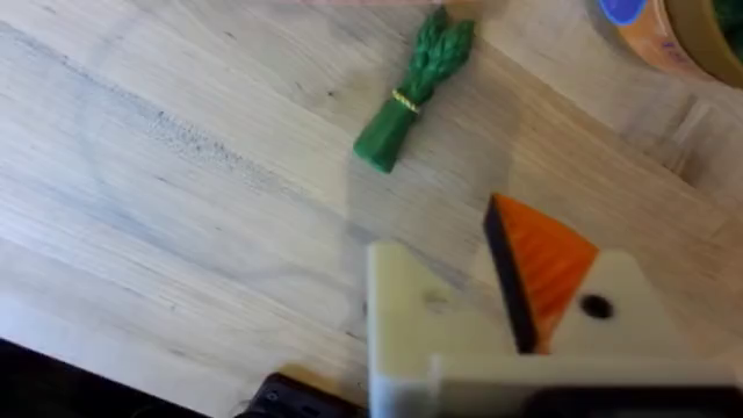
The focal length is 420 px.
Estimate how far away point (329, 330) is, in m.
0.318
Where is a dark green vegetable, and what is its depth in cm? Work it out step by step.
Position in the image: (413, 94)
Opposite edges: (373, 166), (455, 22)
Span in pixels = √((455 − 373)² + (166 − 22)²) = 166 px
True span ≈ 10.0 cm
Depth = focal length × true span / span in pixels = 420 × 10.0 / 166 = 25.3 cm
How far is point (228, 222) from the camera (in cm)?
29.3
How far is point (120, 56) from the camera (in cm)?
26.2
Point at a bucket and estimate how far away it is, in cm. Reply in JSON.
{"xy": [685, 42], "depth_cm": 20.7}
